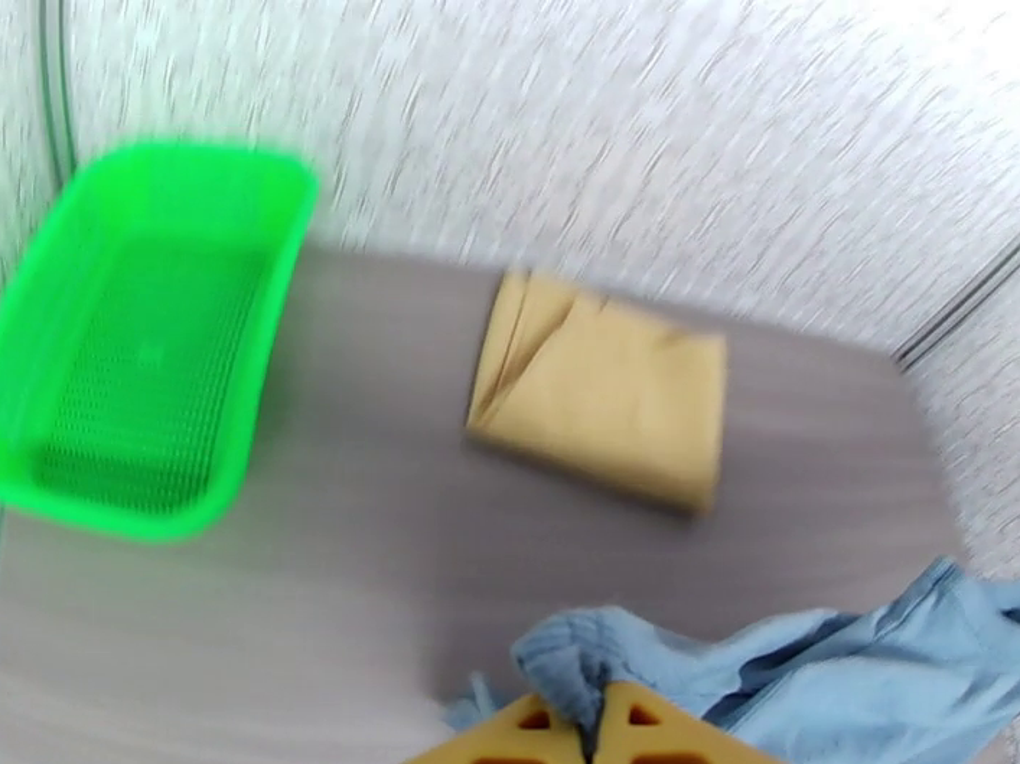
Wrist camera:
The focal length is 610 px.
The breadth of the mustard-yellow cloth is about 246mm.
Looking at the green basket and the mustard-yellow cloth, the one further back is the mustard-yellow cloth.
